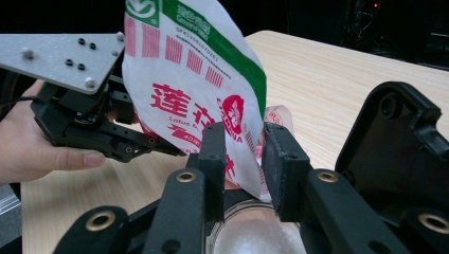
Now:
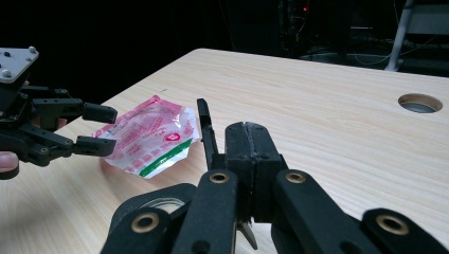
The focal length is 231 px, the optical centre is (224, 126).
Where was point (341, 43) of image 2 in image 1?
[412, 50]
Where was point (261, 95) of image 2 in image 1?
[343, 92]
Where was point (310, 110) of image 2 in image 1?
hidden
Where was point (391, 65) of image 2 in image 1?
out of view
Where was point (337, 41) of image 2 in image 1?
[407, 47]
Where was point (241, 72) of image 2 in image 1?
[318, 63]
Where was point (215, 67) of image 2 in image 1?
[286, 52]
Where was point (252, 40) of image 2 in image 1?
[310, 32]
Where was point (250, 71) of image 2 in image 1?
[328, 63]
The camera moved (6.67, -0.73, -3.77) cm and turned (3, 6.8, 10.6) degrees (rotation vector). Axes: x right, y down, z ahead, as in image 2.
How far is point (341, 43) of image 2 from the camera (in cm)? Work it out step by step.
Same point in image 1: (412, 50)
Lens distortion: small
With the camera's turn undone = (412, 50) rotated by (-3, -6.8, -10.6) degrees = (354, 41)
Shift in x = 354 - 341 = 13 px
Pixels from centre = 354 - 224 = 130 px
Depth = (focal length * move right - pixels from centre * move ahead) / shift = (231 * 6.67 - 130 * (-3.77)) / 13 = (1540.77 - (-490.1)) / 13 = 2030.87 / 13 = 156.2 cm
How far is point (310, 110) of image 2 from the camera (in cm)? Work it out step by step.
Same point in image 1: hidden, so can't triangulate
Estimated depth ≈ 36.4 cm
